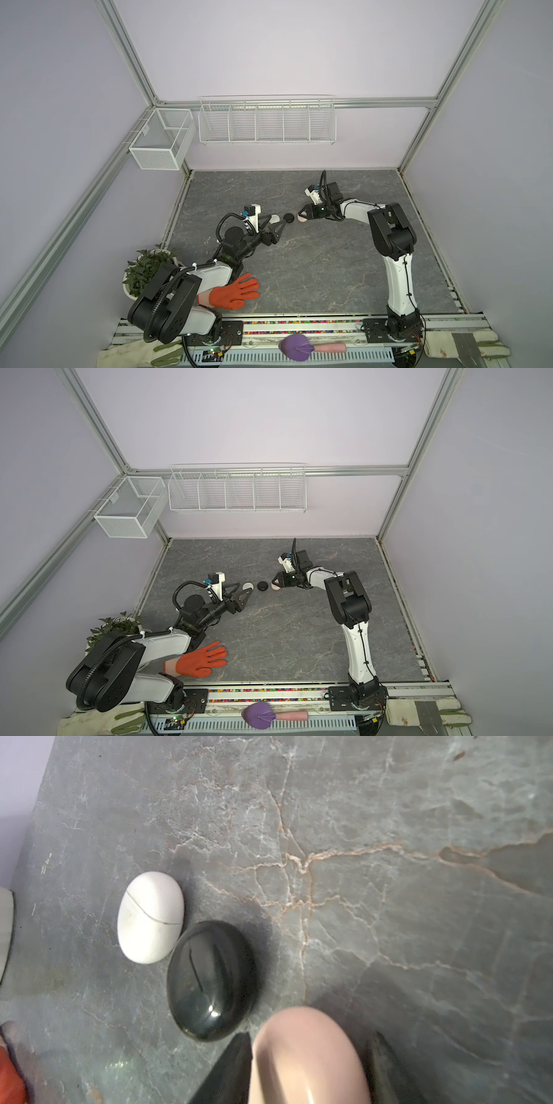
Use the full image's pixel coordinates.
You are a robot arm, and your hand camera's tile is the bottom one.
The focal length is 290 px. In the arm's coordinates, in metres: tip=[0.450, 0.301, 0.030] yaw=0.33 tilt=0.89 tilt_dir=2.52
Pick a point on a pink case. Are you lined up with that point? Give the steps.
Pink case: pixel (308, 1083)
Where the gripper would land if lowered straight down: (304, 1049)
Error right in the image ~ 0.010 m
Error up in the image ~ -0.004 m
Image right, in the arm's axes = (cos(yaw), sin(yaw)) = (cos(0.33), sin(0.33)) = (0.946, 0.324)
Image up, in the arm's axes = (-sin(yaw), cos(yaw)) = (-0.324, 0.946)
Move = error right * image right + error up * image up = 0.010 * (0.946, 0.324) + (-0.004) * (-0.324, 0.946) = (0.011, -0.001) m
Target = tip + move = (0.450, 0.301) + (0.011, -0.001) = (0.461, 0.300) m
Length of the move = sqrt(0.011**2 + (-0.001)**2) = 0.011 m
Lined up (within 0.02 m)? 0.011 < 0.02, so yes
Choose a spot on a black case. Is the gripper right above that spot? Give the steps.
Black case: pixel (210, 980)
Where the gripper would land if lowered straight down: (304, 1049)
Error right in the image ~ -0.046 m
Error up in the image ~ 0.018 m
Image right, in the arm's axes = (cos(yaw), sin(yaw)) = (cos(0.33), sin(0.33)) = (0.946, 0.324)
Image up, in the arm's axes = (-sin(yaw), cos(yaw)) = (-0.324, 0.946)
Move = error right * image right + error up * image up = -0.046 * (0.946, 0.324) + 0.018 * (-0.324, 0.946) = (-0.049, 0.002) m
Target = tip + move = (0.450, 0.301) + (-0.049, 0.002) = (0.401, 0.303) m
Length of the move = sqrt((-0.049)**2 + 0.002**2) = 0.049 m
Lined up (within 0.02 m)? 0.049 >= 0.02, so no
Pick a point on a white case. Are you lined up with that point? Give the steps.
White case: pixel (150, 917)
Where the gripper would land if lowered straight down: (304, 1049)
Error right in the image ~ -0.099 m
Error up in the image ~ 0.045 m
Image right, in the arm's axes = (cos(yaw), sin(yaw)) = (cos(0.33), sin(0.33)) = (0.946, 0.324)
Image up, in the arm's axes = (-sin(yaw), cos(yaw)) = (-0.324, 0.946)
Move = error right * image right + error up * image up = -0.099 * (0.946, 0.324) + 0.045 * (-0.324, 0.946) = (-0.108, 0.010) m
Target = tip + move = (0.450, 0.301) + (-0.108, 0.010) = (0.342, 0.311) m
Length of the move = sqrt((-0.108)**2 + 0.010**2) = 0.108 m
Lined up (within 0.02 m)? 0.108 >= 0.02, so no
